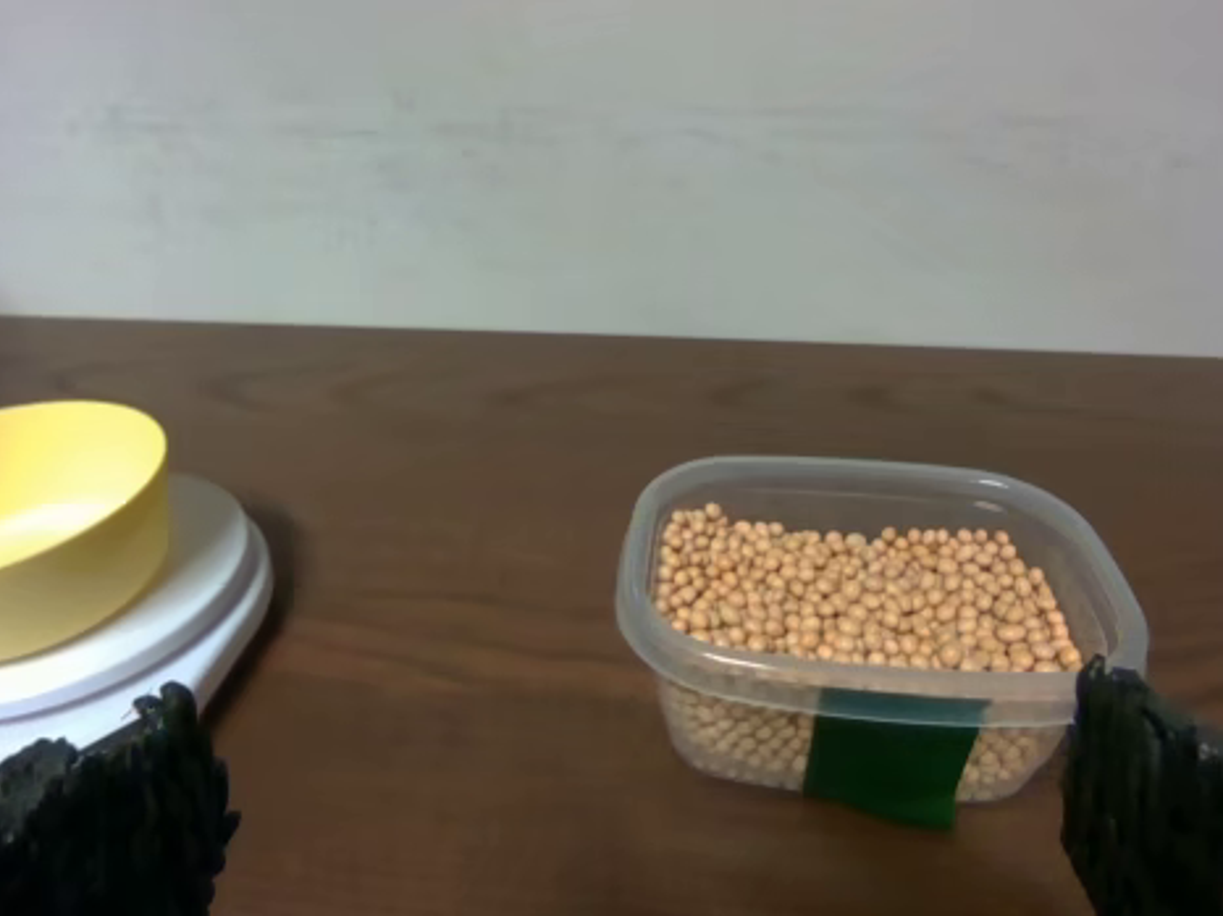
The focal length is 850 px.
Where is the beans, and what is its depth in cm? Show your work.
Pixel: (867, 591)
Endpoints: (657, 571), (1062, 610)
Size in pixels = sqrt((1062 - 657)**2 + (610 - 571)**2) = 407 px
Actual size ~ 13.8 cm
Distance = focal length * actual size / size in pixels = 850 * 13.8 / 407 = 28.8 cm
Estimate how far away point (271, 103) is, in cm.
56.0
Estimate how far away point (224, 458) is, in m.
0.481
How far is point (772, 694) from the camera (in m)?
0.243
